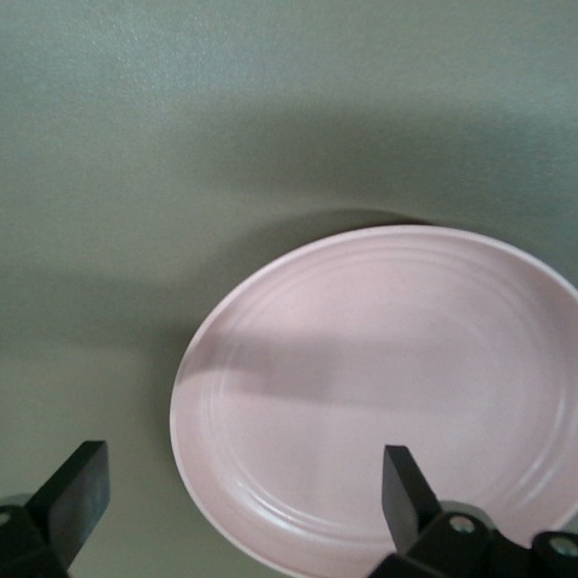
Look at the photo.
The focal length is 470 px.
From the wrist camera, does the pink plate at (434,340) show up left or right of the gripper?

right

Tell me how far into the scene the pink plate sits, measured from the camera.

about 21.5 centimetres

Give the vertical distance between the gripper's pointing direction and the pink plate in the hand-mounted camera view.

3.6 centimetres up

